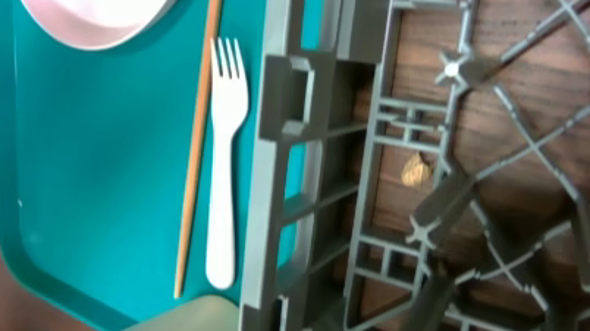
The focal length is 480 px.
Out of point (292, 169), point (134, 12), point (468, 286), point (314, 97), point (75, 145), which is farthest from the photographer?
point (75, 145)

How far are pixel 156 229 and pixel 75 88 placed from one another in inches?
4.88

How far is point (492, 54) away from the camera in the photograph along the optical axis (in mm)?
219

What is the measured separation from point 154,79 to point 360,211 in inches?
6.59

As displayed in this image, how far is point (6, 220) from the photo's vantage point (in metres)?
0.42

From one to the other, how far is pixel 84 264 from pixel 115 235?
0.05 metres

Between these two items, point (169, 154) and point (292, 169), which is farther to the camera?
point (169, 154)

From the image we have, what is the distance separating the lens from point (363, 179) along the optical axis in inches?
9.40

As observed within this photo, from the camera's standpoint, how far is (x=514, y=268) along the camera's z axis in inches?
7.96

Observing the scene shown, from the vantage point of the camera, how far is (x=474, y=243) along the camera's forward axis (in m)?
0.23

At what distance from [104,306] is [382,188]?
0.855ft

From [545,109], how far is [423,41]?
64 mm

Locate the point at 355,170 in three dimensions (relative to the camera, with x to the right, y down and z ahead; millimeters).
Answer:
(31, 3, 246)

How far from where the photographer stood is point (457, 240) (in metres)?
0.24

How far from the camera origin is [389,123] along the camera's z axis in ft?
0.79

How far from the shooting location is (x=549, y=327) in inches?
8.10

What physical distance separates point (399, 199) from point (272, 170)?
0.345 feet

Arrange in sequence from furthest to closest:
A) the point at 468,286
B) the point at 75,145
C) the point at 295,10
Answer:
the point at 75,145
the point at 468,286
the point at 295,10

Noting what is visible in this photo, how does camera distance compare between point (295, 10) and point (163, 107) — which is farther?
point (163, 107)

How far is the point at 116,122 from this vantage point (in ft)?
1.12

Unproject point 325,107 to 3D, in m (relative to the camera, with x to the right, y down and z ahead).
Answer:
(0.012, -0.023, 0.191)

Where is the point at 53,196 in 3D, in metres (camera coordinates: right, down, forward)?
(-0.202, 0.026, 0.394)

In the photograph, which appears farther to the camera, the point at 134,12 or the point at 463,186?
the point at 134,12
